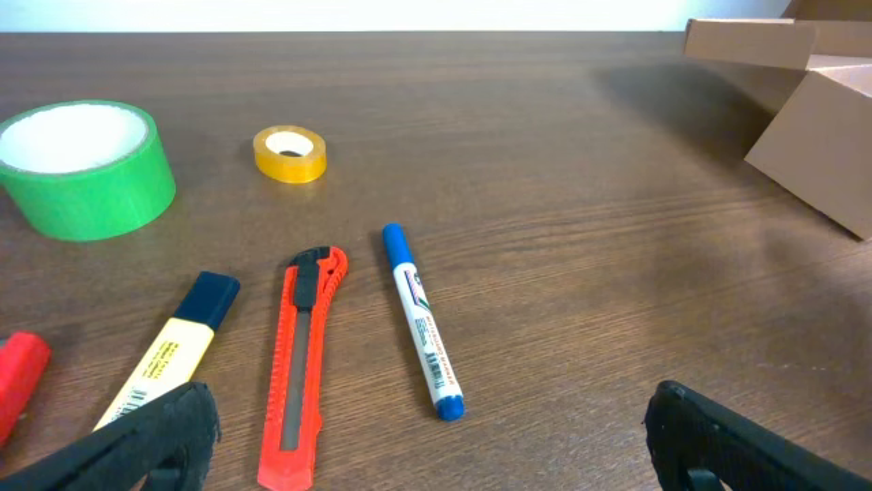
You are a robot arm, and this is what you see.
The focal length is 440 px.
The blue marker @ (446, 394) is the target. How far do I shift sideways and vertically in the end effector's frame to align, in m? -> It's 0.005 metres right and 0.096 metres down.
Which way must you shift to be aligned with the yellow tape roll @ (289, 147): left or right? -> I'd say left.
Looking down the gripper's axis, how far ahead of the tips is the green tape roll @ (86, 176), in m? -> 0.172 metres more.
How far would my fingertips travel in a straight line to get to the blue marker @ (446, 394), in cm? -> Estimated at 13.8 centimetres.
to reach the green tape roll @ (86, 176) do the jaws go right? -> No
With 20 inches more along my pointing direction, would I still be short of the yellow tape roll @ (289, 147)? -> No
